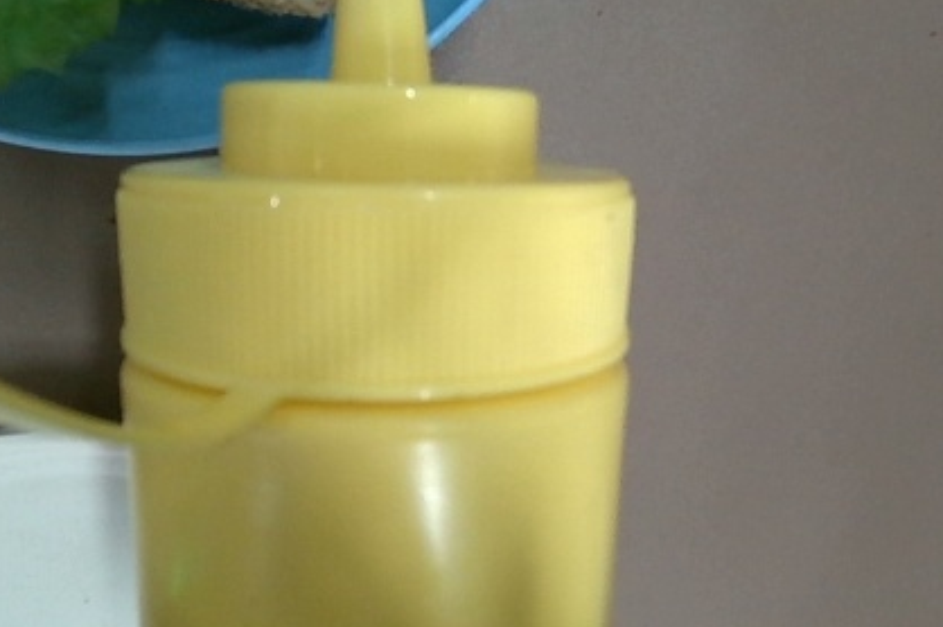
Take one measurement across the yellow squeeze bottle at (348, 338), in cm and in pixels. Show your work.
Real size ≈ 5.3 cm
Endpoints: (125, 338), (626, 338)
Size in the image = 626 − 125 = 501 px
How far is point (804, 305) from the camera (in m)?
0.274
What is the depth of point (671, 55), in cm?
22.8
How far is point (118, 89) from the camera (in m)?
0.184
